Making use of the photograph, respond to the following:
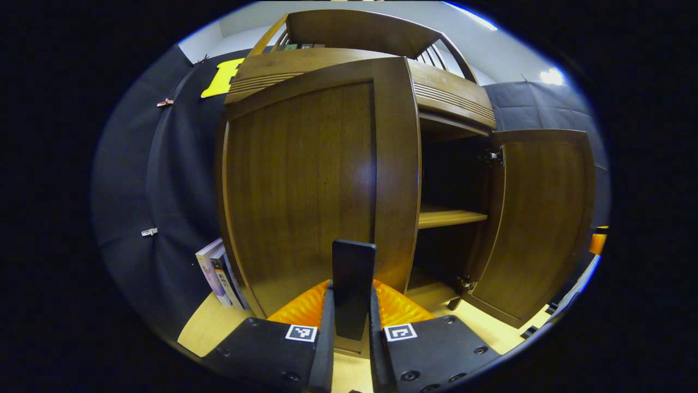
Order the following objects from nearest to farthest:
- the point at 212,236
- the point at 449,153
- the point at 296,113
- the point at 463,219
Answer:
the point at 296,113 < the point at 463,219 < the point at 449,153 < the point at 212,236

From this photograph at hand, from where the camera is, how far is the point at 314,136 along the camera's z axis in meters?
0.16

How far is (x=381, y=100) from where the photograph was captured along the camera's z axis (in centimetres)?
12.7

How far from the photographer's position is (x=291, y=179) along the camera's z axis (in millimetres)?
176

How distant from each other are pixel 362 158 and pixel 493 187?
1.142 feet

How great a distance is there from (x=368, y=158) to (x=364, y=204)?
4.6 centimetres

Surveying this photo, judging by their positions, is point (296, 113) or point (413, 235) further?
point (296, 113)

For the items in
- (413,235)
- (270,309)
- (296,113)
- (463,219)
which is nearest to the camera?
(413,235)

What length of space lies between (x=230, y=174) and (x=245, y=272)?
192mm

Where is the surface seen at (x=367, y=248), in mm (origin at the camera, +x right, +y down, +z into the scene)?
(12, 34, 102)

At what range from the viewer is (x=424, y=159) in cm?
61.5

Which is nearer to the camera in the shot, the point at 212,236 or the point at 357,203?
the point at 357,203

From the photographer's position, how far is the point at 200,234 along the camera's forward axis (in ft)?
1.89

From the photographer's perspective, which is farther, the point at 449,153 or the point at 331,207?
the point at 449,153

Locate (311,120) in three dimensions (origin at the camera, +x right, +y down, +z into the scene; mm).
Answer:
(-36, -90, 157)

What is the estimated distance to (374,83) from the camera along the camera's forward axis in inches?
4.94

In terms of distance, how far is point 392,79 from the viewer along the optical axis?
0.387 feet

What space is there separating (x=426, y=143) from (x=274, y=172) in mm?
583

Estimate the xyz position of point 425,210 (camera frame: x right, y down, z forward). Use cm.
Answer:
(19.5, 3.0, 40.7)

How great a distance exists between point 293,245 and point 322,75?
0.714 ft

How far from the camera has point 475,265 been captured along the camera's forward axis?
34.0 cm

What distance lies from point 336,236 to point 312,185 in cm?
6.1

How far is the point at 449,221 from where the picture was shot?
30.6 cm
